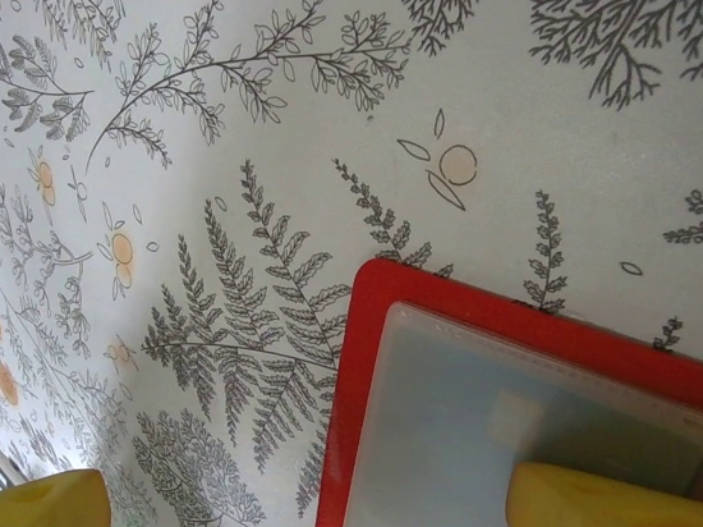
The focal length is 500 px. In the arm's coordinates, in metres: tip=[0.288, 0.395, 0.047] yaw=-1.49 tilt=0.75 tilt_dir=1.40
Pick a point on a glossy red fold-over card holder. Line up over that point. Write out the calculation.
Glossy red fold-over card holder: at (338, 416)
Spot straight below the gripper: (386, 434)
Error right in the picture ≈ -0.014 m
Error up in the picture ≈ -0.002 m
Picture right, in the arm's axes = (cos(yaw), sin(yaw)) = (cos(-1.49), sin(-1.49)) = (0.081, -0.997)
Picture up, in the arm's axes = (-sin(yaw), cos(yaw)) = (0.997, 0.081)
Move = error right × picture right + error up × picture up = -0.014 × (0.081, -0.997) + (-0.002) × (0.997, 0.081) = (-0.003, 0.014) m
New position = tip + move = (0.288, 0.395) + (-0.003, 0.014) = (0.285, 0.409) m
Distance to move = √((-0.003)² + 0.014²) = 0.014 m
Lined up before moving (within 0.02 m)? 0.014 < 0.02, so yes
